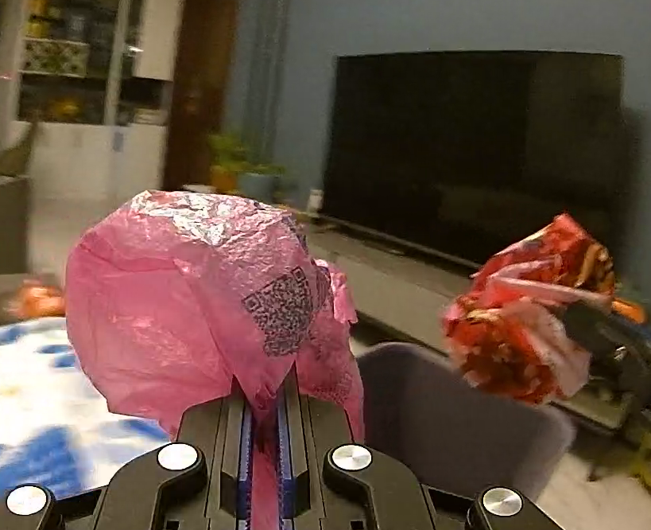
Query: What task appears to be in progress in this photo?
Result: The gripper appears to be picking up and moving a crumpled pink plastic bag.
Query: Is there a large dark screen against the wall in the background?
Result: Yes, there is.
Query: I'm wondering how far the pink bag at [208, 312] is from the point at [17, 399].
Result: The distance is about 35 cm.
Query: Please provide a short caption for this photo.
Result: Gripper holding a crumpled plastic bag indoors
Query: Relative to the camera, is the pink bag at [208, 312] nearer than point [634, 485]?
Result: yes
Query: How far away does the point at [17, 399] sit from the point where this was shot?
Result: That's 34 cm.
Query: Using depth, how far is point [46, 356] from point [411, 183]?
Result: It comes to 176 cm.
